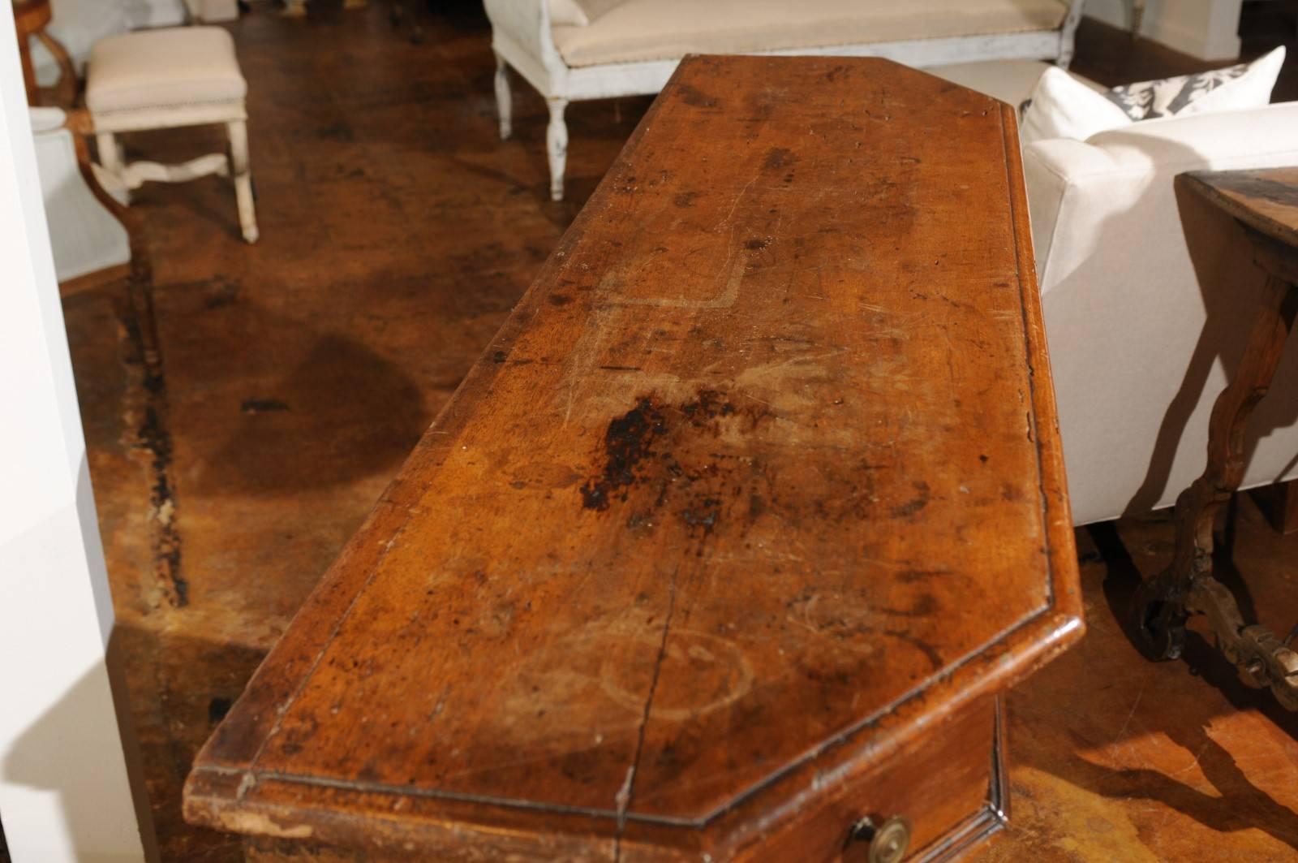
the upholstered stool @ (169,103) how wide
Give it in m.
=> ~0.47 metres
Where along the depth axis is the upholstered stool @ (169,103), counting from the camera? Give it in m.
=> ~4.86 metres
I'd like the distance from the camera to the white throw pillow @ (1142,99). Give it in m.
=> ~3.67 metres
